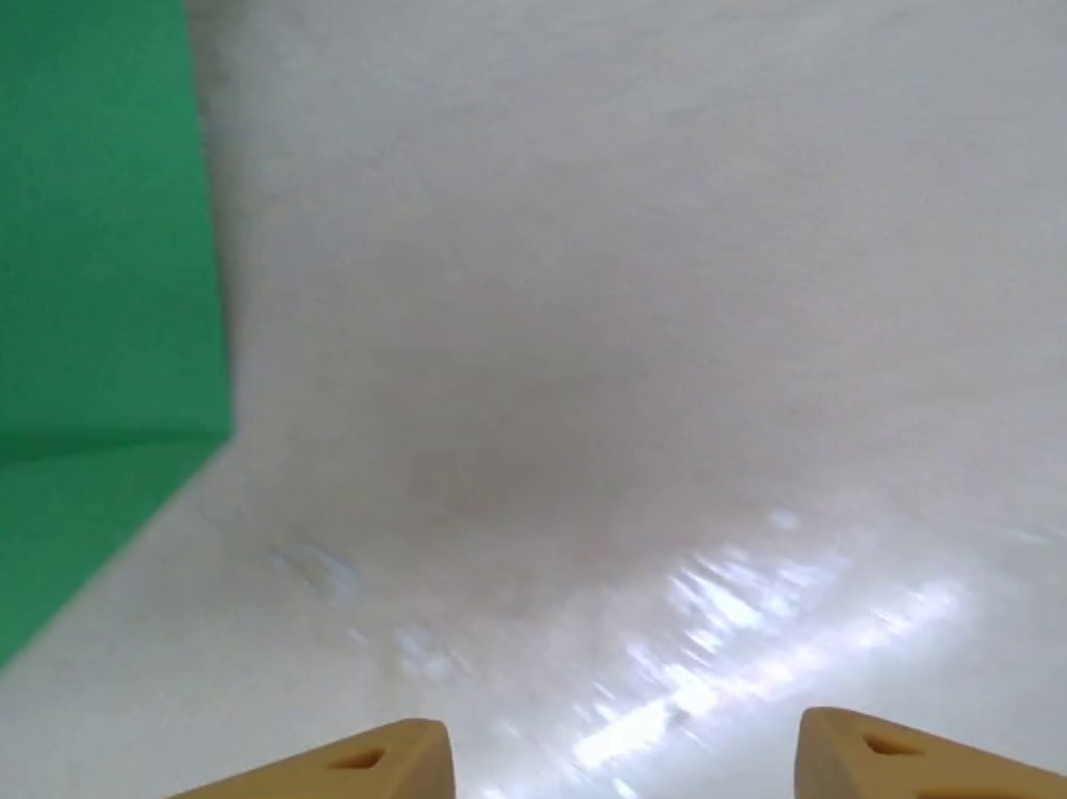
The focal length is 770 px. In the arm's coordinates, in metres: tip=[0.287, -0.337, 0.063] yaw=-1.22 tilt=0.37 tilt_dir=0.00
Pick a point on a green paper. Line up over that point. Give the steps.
Green paper: pixel (111, 403)
Where the gripper would land: (582, 625)
Error right in the image ≈ -0.078 m
Error up in the image ≈ 0.041 m
Image right, in the arm's axes = (cos(yaw), sin(yaw)) = (cos(-1.22), sin(-1.22)) = (0.344, -0.939)
Image up, in the arm's axes = (-sin(yaw), cos(yaw)) = (0.939, 0.344)
Move = error right * image right + error up * image up = -0.078 * (0.344, -0.939) + 0.041 * (0.939, 0.344) = (0.012, 0.087) m
Target = tip + move = (0.287, -0.337) + (0.012, 0.087) = (0.299, -0.250) m
Length of the move = sqrt(0.012^2 + 0.087^2) = 0.088 m
Lined up to begin with (within 0.02 m)? 0.088 >= 0.02, so no
